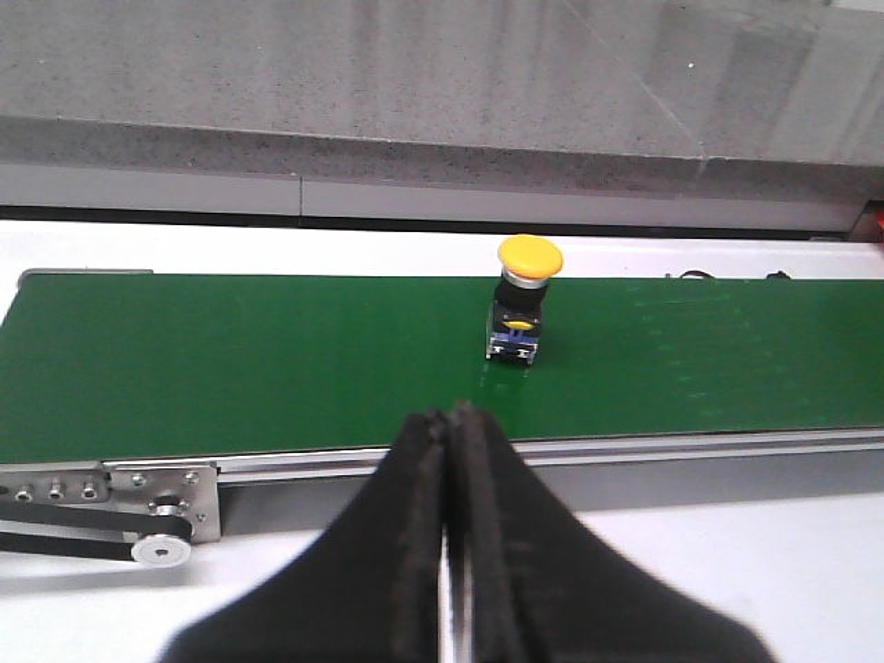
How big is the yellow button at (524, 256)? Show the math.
Actual size ≈ 3.5 cm
Edges: (500, 256), (562, 256)
Apparent size = 562 - 500 = 62 px
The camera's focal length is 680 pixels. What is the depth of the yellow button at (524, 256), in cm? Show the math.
Depth = focal length · actual size / apparent size = 680 · 3.5 / 62 = 38.4 cm
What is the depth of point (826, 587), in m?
0.407
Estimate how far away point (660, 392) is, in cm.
41.8
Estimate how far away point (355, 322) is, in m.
0.435
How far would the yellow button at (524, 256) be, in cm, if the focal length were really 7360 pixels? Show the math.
Depth = focal length · actual size / apparent size = 7360 · 3.5 / 62 = 415.5 cm
